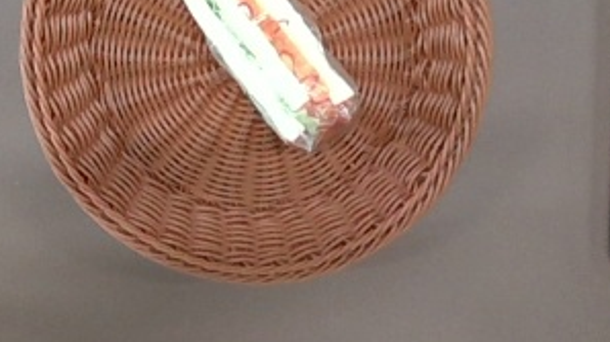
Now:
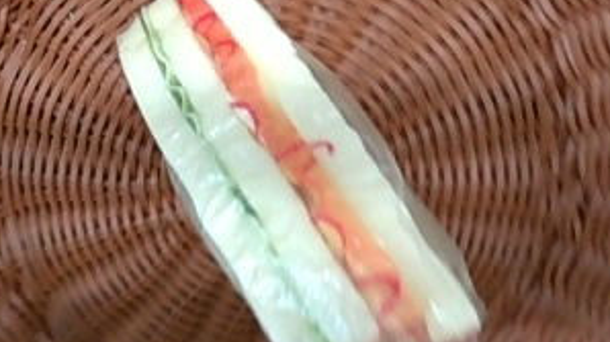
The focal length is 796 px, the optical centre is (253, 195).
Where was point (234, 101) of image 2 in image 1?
[239, 2]
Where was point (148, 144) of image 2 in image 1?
[189, 35]
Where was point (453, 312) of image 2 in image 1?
[344, 91]
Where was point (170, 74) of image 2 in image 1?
out of view
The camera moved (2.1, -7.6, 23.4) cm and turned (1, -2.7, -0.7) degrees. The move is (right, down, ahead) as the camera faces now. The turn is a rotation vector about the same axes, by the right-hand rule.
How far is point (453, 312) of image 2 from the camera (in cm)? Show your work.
In image 1: (344, 91)
Lens distortion: small
Without the rotation = (344, 91) rotated by (-1, 2.7, 0.7) degrees = (383, 106)
Shift in y = 106 − 312 = -206 px
Pixels from centre = 106 − 195 = -89 px
Depth = (focal length × move down − pixels from centre × move ahead) / shift = (796 × (-7.6) − (-89) × 23.4) / (-206) = (-6049.6 − (-2082.6)) / (-206) = -3967 / (-206) = 19.3 cm
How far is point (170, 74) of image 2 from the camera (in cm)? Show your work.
In image 1: out of view, so can't triangulate
Depth ≈ 22.0 cm
